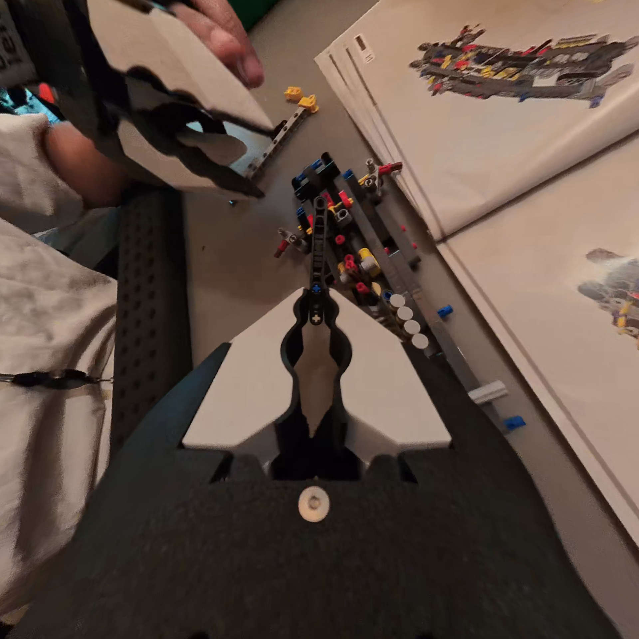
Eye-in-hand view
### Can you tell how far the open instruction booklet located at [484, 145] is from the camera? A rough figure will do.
0.16 m

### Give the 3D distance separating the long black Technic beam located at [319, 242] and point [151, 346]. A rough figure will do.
0.20 m

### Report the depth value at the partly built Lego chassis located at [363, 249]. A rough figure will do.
0.17 m

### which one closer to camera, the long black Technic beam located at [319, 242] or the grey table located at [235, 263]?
the long black Technic beam

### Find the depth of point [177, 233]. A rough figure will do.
0.31 m

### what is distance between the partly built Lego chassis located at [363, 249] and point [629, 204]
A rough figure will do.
0.13 m

